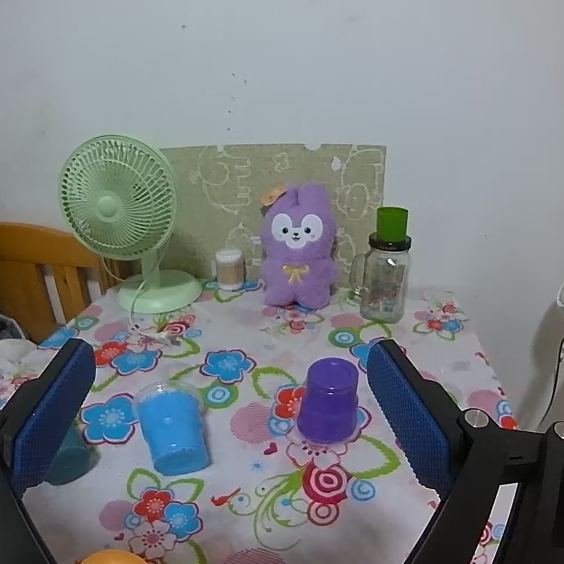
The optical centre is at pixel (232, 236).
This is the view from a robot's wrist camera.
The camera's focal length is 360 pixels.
Q: What is the 3D position of the fuzzy purple plush rabbit relative to the camera, given as x, y, z in mm with axes x forward, y left, z up?
A: (617, -120, 29)
